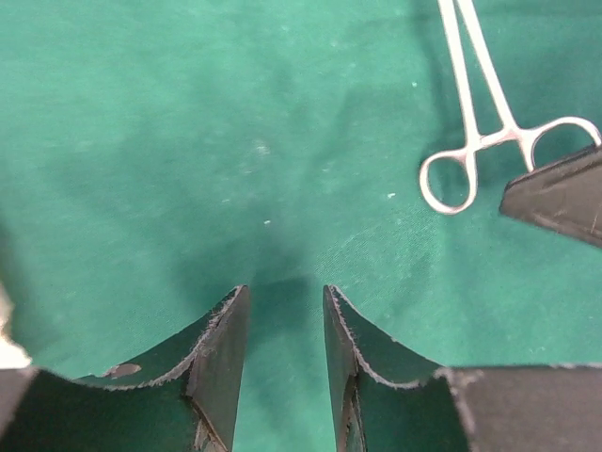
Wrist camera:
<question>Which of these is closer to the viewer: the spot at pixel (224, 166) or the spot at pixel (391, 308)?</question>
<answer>The spot at pixel (224, 166).</answer>
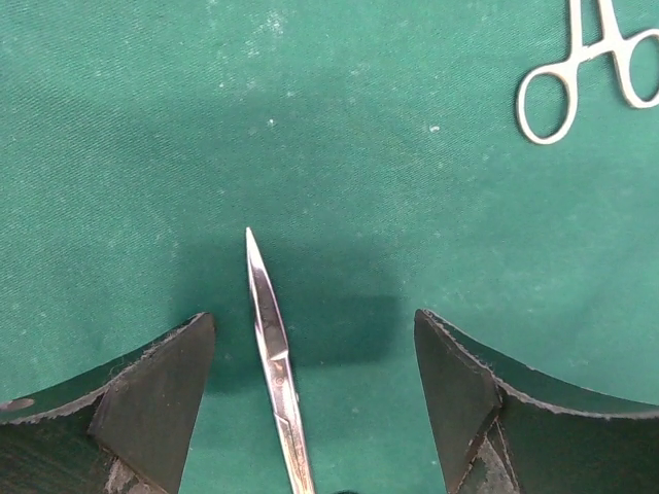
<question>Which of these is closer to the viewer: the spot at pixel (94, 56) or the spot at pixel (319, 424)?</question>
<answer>The spot at pixel (94, 56).</answer>
